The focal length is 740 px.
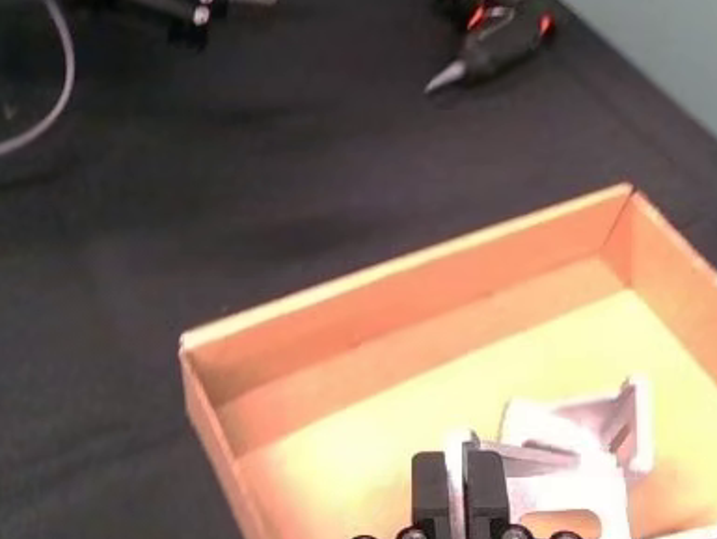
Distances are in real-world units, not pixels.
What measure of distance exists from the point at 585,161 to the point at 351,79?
0.443 ft

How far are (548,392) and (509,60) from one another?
21.3 centimetres

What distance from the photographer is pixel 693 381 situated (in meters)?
0.30

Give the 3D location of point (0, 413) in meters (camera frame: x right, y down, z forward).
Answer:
(-0.118, 0.047, 0.253)

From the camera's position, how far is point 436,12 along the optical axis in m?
0.46

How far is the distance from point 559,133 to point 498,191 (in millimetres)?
66

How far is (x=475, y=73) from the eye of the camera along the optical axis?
1.311 ft

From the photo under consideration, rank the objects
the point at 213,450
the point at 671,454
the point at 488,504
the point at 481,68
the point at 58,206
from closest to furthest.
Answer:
the point at 488,504
the point at 213,450
the point at 671,454
the point at 58,206
the point at 481,68

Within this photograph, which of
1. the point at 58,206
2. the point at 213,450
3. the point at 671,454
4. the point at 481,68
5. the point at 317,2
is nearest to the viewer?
the point at 213,450

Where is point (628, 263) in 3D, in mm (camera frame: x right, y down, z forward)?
(122, -3, 325)

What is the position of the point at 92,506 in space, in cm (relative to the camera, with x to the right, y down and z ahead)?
(-8.3, 7.3, 23.9)

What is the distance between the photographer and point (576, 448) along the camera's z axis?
26.5 centimetres

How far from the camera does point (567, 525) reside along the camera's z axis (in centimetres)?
25.2

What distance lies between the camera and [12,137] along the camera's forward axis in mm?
332

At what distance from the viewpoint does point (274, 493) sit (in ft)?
0.81

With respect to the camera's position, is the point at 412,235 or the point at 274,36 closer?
the point at 412,235

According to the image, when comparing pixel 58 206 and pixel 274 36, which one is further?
pixel 274 36

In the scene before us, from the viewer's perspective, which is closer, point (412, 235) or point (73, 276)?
point (73, 276)

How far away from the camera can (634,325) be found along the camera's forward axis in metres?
0.31

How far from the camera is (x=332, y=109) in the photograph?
380 mm

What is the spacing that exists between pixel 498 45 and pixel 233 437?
0.875ft

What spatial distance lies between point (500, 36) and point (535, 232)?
16.3cm

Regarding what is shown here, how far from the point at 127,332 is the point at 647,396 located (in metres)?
0.19
